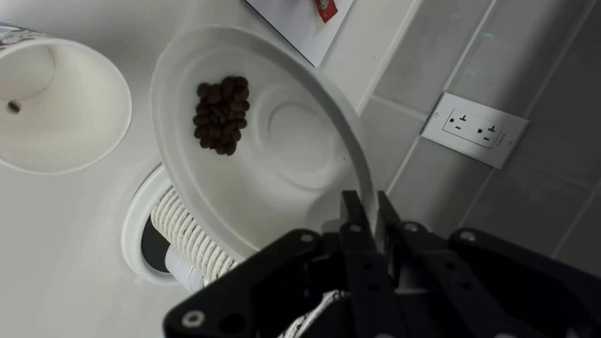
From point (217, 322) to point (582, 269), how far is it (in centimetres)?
47.1

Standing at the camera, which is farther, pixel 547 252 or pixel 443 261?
pixel 547 252

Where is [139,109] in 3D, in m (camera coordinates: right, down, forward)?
(-0.173, -0.066, 0.366)

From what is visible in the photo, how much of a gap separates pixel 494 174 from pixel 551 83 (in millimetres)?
129

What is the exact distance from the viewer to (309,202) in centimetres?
22.8

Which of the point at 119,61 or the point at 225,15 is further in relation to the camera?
the point at 225,15

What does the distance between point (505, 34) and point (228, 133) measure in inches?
16.87

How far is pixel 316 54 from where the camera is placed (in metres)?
0.54

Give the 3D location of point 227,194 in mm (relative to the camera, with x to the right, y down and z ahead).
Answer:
(-53, 16, 242)

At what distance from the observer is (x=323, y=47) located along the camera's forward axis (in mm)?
544

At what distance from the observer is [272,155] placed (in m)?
0.23

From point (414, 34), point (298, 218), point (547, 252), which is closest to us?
point (298, 218)

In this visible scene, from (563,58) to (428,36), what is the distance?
0.17 metres

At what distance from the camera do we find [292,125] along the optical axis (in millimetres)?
215

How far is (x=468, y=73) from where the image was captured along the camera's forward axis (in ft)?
1.57

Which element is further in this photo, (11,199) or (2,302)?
(2,302)

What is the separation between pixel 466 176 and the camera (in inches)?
18.19

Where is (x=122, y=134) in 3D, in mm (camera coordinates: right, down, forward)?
(-131, -27, 250)

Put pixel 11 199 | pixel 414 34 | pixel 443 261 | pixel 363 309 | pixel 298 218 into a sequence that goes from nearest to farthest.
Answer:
pixel 363 309 < pixel 443 261 < pixel 298 218 < pixel 11 199 < pixel 414 34

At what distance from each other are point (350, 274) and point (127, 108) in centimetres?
21.6

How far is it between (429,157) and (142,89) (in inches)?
14.81

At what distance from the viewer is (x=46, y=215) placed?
34.3cm

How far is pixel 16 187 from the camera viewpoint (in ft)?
1.02
